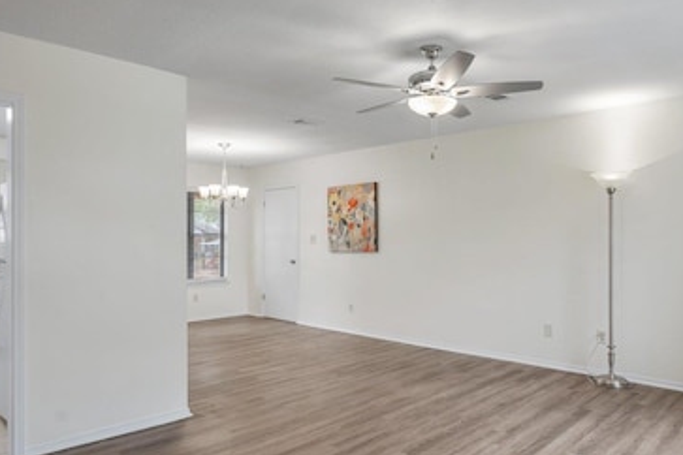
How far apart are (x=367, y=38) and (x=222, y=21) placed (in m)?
0.85

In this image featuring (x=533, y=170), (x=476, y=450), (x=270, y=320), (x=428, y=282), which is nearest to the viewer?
(x=476, y=450)

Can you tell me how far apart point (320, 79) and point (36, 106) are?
74.3 inches

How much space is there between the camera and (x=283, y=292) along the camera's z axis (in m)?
8.14

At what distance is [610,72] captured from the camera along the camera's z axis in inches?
142

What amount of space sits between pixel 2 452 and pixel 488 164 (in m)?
4.87

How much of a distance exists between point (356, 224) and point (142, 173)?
3703mm

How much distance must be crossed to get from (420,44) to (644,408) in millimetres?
3191

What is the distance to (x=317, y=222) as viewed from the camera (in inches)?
300

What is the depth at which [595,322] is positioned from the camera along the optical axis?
4.67 metres

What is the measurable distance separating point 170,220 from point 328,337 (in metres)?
3.47

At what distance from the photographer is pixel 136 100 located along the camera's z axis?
366 centimetres

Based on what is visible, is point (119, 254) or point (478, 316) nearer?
point (119, 254)

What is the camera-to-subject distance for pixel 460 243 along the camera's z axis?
19.0ft

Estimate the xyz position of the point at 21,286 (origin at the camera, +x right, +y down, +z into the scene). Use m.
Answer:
(-1.91, 0.36, 3.15)

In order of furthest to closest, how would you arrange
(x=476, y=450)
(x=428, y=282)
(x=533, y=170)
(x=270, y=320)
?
(x=270, y=320), (x=428, y=282), (x=533, y=170), (x=476, y=450)

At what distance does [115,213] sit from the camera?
3539 millimetres

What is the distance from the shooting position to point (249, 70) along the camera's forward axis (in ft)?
12.3

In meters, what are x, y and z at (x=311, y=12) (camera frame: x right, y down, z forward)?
(-0.15, -1.16, 2.78)

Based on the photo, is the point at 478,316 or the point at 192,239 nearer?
the point at 478,316

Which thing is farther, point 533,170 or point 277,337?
point 277,337

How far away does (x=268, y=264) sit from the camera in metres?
8.43

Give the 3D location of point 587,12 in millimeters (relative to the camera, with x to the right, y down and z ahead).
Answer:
(1341, -1162, 2686)
